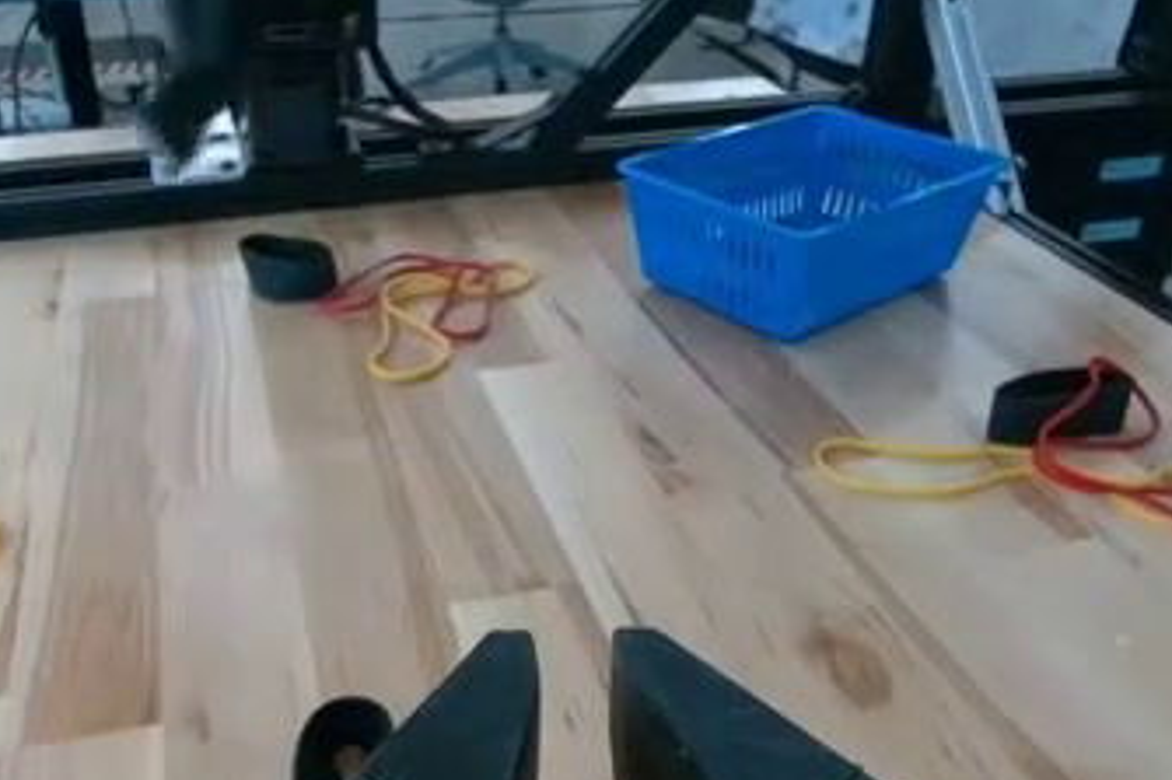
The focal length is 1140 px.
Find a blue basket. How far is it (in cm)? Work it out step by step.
Location: (841, 236)
Edges: (646, 265), (1001, 171)
Size in the image = √((1001 − 646)² + (265 − 171)²) = 367 px
Actual size ≈ 16.5 cm
Depth = focal length × actual size ÷ size in the image = 1140 × 16.5 ÷ 367 = 51.3 cm
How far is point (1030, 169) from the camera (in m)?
0.716
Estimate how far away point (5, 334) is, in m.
0.512
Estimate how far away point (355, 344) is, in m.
0.500
